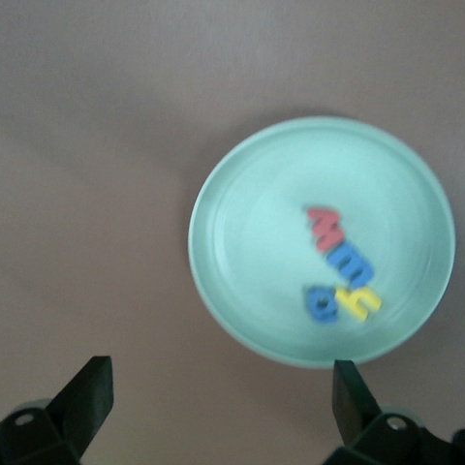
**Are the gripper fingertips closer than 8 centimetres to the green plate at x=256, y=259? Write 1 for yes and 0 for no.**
0

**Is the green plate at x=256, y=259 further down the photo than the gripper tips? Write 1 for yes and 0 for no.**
0

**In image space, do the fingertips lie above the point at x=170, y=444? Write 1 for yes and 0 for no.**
1

